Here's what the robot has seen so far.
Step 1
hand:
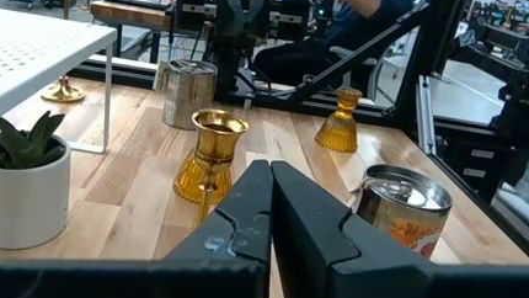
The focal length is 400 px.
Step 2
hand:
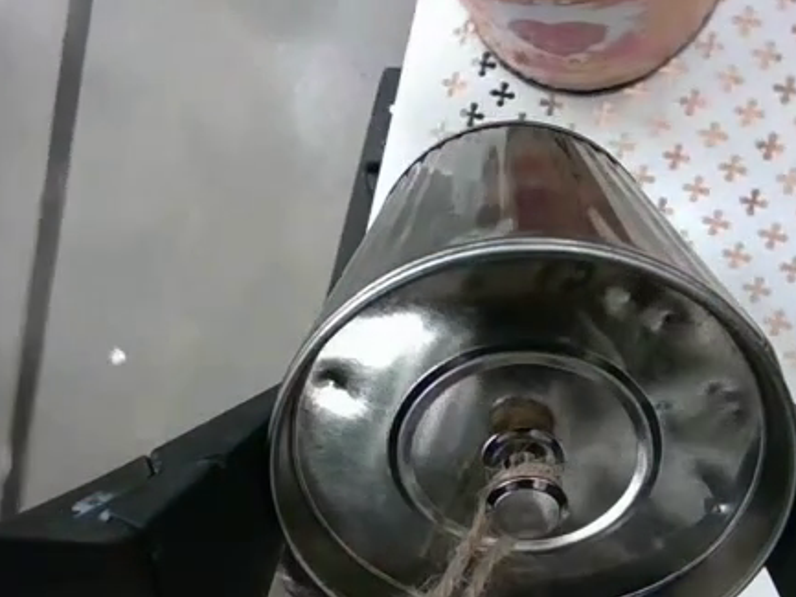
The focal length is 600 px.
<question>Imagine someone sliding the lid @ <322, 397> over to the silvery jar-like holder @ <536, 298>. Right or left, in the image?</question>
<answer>right</answer>
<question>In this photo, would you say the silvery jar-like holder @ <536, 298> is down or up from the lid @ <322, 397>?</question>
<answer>up</answer>
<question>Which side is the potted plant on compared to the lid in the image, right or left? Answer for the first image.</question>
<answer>left</answer>
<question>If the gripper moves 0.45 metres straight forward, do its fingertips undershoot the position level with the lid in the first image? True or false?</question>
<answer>false</answer>
